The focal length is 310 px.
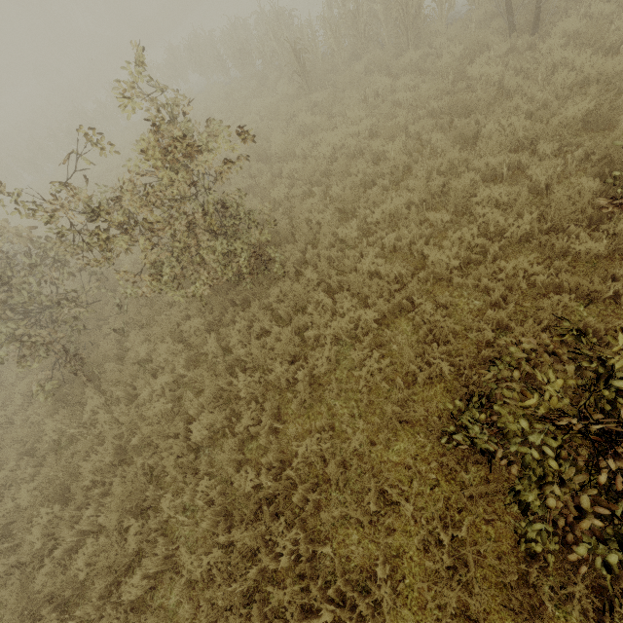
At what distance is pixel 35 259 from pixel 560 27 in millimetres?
13168

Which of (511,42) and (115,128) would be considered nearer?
(511,42)

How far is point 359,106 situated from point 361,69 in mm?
2137

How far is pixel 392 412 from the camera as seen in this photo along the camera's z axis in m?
4.70

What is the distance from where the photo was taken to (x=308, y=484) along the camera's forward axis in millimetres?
4574

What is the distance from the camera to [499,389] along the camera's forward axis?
2914 millimetres

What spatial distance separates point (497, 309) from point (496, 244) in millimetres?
1153

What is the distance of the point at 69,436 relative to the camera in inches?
272

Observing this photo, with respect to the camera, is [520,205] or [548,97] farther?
[548,97]

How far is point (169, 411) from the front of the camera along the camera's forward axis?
6.15 meters

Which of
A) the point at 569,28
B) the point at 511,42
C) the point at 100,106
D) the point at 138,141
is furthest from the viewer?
the point at 100,106

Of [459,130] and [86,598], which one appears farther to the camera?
[459,130]

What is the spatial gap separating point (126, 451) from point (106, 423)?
3.43ft

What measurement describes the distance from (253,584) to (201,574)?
32.9 inches

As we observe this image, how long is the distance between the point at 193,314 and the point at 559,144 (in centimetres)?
855

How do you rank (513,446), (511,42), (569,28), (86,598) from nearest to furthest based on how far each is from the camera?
1. (513,446)
2. (86,598)
3. (569,28)
4. (511,42)

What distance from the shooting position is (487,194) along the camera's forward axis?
228 inches

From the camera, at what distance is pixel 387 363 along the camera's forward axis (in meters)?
4.86

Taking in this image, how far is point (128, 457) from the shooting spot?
6316mm

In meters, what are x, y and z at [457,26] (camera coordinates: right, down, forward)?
(4.53, -8.87, 9.70)

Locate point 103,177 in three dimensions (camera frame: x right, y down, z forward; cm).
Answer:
(-945, -609, 1416)

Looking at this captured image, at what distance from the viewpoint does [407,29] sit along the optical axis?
9.88 metres

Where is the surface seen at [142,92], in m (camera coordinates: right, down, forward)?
(-2.33, -3.02, 4.30)
